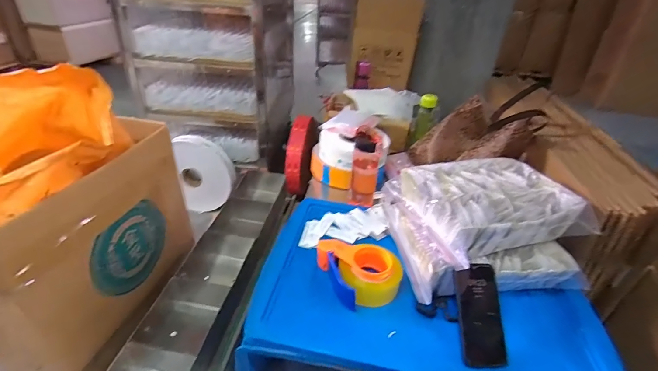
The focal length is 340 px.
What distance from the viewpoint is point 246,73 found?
52.88 inches

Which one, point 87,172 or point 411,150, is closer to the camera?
point 87,172

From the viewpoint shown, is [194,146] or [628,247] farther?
[194,146]

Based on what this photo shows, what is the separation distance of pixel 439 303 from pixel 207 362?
0.459 meters

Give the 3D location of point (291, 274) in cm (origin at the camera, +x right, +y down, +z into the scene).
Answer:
(-7.9, 18.7, 71.4)

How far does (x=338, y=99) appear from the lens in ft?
4.674

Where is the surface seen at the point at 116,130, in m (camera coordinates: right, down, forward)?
(-0.518, -0.135, 0.824)

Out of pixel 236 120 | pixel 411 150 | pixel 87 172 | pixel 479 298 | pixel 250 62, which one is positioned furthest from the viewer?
pixel 236 120

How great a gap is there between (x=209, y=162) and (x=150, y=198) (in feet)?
1.935

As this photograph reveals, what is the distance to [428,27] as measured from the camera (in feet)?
5.796

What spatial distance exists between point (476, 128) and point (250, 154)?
954 millimetres

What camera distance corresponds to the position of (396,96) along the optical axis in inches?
51.05

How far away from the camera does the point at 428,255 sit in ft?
2.112

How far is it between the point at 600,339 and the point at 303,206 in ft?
2.216

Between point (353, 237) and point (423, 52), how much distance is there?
1376 mm

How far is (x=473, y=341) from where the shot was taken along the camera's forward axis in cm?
57.1

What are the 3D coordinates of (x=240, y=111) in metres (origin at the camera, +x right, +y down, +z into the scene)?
(-0.380, -0.316, 1.450)

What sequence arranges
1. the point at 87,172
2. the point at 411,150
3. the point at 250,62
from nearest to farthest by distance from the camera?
the point at 87,172 < the point at 411,150 < the point at 250,62

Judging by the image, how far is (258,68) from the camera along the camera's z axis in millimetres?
1358

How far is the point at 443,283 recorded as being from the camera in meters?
0.628

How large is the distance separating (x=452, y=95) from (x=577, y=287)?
1191 millimetres

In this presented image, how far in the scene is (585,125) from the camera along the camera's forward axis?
3.505 feet
